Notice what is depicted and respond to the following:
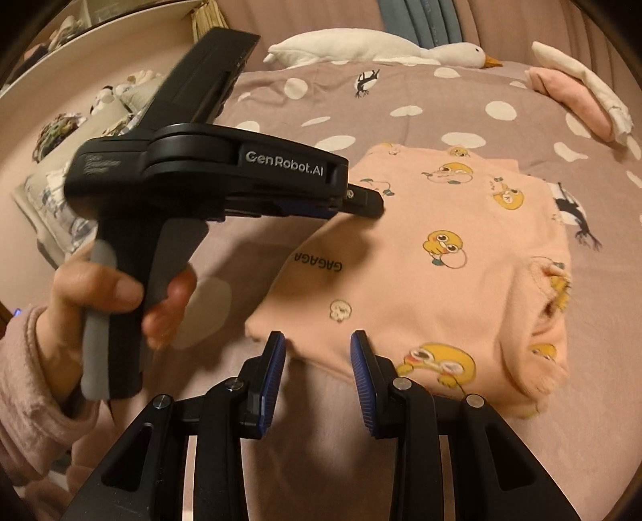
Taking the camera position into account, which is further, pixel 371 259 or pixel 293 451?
pixel 371 259

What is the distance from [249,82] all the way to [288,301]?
753 mm

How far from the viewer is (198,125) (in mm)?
61

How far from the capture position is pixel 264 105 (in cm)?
55.5

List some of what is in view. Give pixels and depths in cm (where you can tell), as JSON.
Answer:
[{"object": "white plush goose", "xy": [381, 50]}, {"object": "garment", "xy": [441, 261], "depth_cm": 12.3}]

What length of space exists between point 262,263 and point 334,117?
442 mm

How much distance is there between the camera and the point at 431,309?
0.362 feet

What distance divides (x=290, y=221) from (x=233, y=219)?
0.081 m

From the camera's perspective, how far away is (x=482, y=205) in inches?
5.64

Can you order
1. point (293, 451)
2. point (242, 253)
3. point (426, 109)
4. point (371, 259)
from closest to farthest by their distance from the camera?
point (293, 451) → point (371, 259) → point (242, 253) → point (426, 109)

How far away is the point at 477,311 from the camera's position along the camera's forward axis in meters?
0.101

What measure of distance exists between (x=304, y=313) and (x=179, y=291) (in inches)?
2.55

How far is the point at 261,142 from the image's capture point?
74 millimetres

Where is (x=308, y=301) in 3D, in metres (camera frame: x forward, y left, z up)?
(0.134, 0.006, -0.014)

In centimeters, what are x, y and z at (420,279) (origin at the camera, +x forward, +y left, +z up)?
(12.0, -5.1, -0.2)

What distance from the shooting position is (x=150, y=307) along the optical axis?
91mm

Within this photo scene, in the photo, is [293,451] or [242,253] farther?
[242,253]

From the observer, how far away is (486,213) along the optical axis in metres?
0.136
